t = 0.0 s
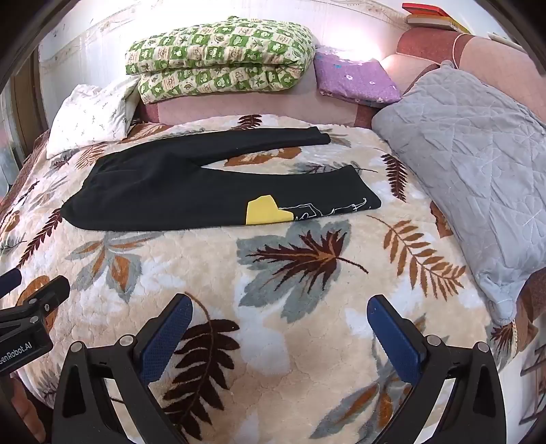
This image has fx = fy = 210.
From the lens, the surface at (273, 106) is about 53.0 centimeters away.
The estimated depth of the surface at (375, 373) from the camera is 14.8 centimeters.
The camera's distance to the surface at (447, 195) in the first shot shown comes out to 29.9 centimeters.
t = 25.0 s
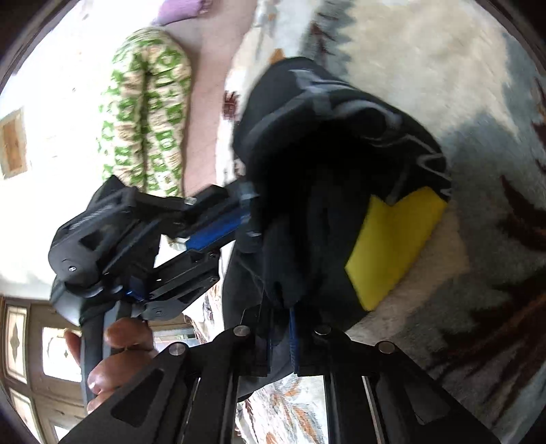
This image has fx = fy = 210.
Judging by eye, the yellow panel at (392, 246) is 7.6 centimeters from the camera.
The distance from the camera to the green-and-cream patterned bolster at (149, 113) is 29.2 centimeters.
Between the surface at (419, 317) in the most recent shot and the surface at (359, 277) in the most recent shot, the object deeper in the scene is the surface at (359, 277) in the most recent shot.
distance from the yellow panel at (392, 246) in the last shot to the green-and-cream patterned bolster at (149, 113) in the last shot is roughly 43.0 centimeters
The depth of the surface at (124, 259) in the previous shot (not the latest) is 21.1 centimeters.
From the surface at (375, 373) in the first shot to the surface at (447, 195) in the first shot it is 34.3 centimeters.
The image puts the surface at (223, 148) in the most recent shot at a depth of 40.3 centimeters.
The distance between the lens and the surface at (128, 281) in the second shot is 12.4 centimeters.
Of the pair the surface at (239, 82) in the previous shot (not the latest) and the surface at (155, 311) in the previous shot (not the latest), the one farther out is the surface at (239, 82) in the previous shot (not the latest).
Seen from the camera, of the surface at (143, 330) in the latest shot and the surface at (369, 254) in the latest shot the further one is the surface at (143, 330) in the latest shot.
